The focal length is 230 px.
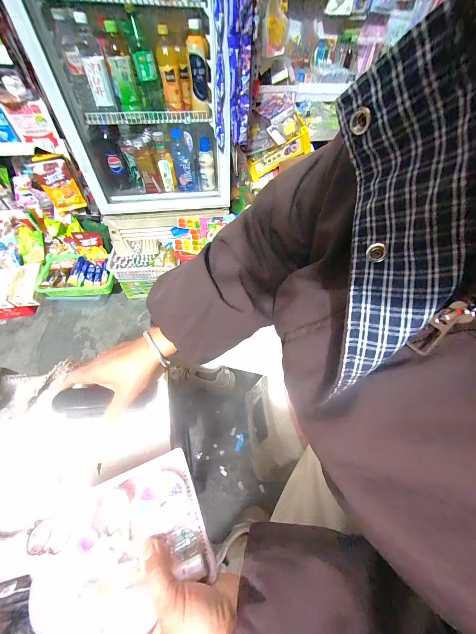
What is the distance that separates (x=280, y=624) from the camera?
0.528 feet

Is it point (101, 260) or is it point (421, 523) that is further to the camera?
point (101, 260)

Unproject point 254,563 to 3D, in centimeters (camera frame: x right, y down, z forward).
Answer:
(1.3, 20.1, 18.7)

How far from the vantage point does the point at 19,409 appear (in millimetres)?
335

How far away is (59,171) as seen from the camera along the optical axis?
0.83 metres

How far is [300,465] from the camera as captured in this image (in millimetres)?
388

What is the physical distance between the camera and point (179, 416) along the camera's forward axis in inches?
28.85

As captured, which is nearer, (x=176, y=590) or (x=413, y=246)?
(x=413, y=246)

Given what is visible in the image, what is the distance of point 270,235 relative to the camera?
280mm

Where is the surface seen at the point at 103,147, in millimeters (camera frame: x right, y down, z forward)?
(-483, -609, 829)

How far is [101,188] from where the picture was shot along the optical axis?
851 millimetres

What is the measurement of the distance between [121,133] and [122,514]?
1.06 metres

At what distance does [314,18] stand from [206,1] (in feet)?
2.50

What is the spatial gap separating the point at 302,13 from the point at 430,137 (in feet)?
5.01

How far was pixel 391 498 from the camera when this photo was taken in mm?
143

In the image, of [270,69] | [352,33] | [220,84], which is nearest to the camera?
[220,84]

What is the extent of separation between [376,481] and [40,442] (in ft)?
1.34

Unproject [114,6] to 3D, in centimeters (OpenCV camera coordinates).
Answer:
(-31.2, -78.6, 58.2)

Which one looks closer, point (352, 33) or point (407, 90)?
point (407, 90)

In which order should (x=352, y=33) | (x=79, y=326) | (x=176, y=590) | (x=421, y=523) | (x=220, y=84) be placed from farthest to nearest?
(x=352, y=33) > (x=79, y=326) > (x=220, y=84) > (x=176, y=590) > (x=421, y=523)

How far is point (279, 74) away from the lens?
101.8cm

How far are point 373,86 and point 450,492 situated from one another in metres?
0.21

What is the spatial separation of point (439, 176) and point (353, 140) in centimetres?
4.9
